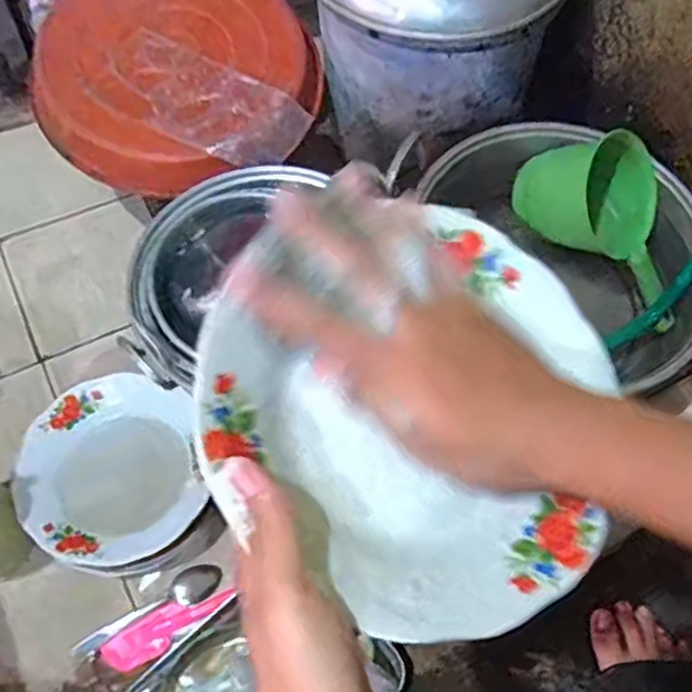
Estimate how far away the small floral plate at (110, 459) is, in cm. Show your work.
Endpoints: (10, 491), (209, 492)
True span ≈ 22.1 cm
Span in the image = √((209 - 10)² + (492 - 491)²) = 199 px
Focal length ≈ 720 px
Distance = focal length × true span / span in the image = 720 × 22.1 / 199 = 80.0 cm
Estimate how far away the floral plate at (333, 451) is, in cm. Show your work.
Endpoints: (428, 204), (428, 643)
True span ≈ 21.3 cm
Span in the image = 643 - 204 = 439 px
Distance = focal length × true span / span in the image = 720 × 21.3 / 439 = 34.9 cm
